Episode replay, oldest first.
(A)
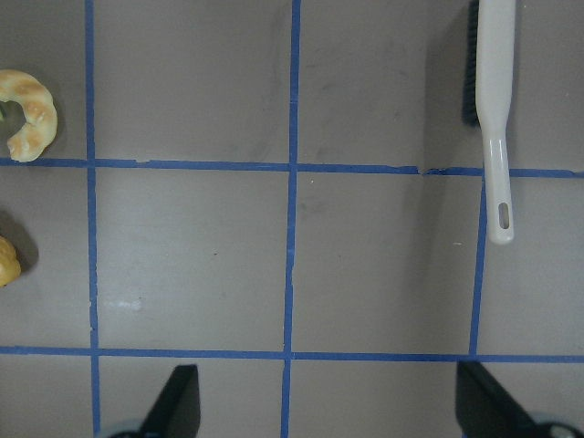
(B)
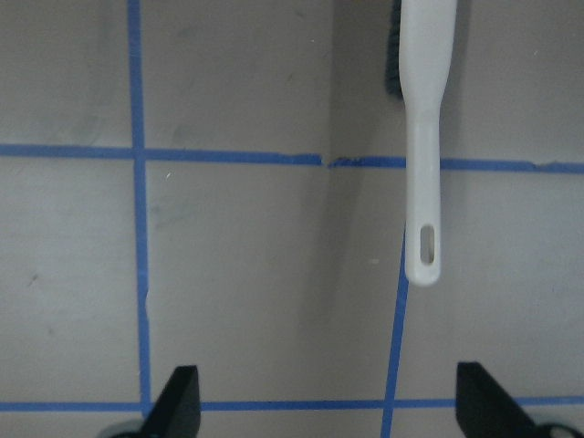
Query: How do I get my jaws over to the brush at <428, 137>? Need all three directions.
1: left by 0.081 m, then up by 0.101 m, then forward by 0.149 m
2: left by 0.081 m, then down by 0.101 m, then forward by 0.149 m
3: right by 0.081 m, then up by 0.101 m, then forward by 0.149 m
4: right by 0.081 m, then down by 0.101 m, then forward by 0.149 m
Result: 3
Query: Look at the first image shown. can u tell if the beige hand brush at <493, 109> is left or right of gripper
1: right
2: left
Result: 1
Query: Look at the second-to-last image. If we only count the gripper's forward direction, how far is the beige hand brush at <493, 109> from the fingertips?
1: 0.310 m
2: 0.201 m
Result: 1
